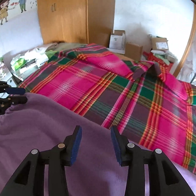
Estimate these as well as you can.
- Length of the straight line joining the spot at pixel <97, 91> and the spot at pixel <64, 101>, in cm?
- Approx. 7.5 cm.
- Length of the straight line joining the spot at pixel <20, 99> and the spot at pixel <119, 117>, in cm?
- Approx. 21.6 cm.
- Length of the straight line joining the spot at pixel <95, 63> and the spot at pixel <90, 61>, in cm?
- Approx. 1.9 cm.
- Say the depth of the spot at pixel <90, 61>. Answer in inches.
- Approx. 10.9 in.
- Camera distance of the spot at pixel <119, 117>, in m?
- Approx. 0.168 m.
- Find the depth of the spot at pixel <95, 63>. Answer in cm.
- Approx. 27.4 cm.
